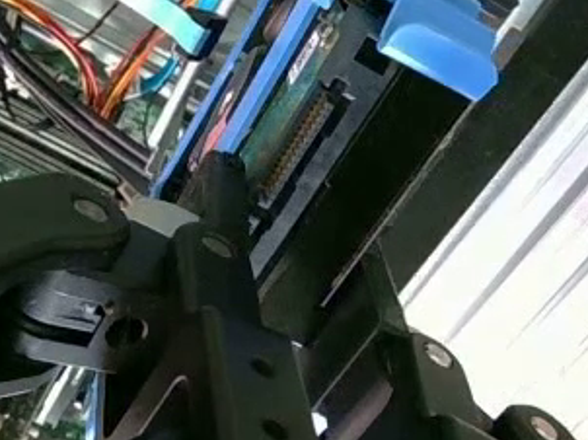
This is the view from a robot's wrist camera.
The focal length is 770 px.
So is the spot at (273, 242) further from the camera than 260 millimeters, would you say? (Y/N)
N
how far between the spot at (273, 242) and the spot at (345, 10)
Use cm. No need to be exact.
4 centimeters
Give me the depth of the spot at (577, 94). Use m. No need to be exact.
0.44 meters
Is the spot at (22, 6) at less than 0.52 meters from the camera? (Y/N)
Y
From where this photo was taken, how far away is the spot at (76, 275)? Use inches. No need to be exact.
4 inches
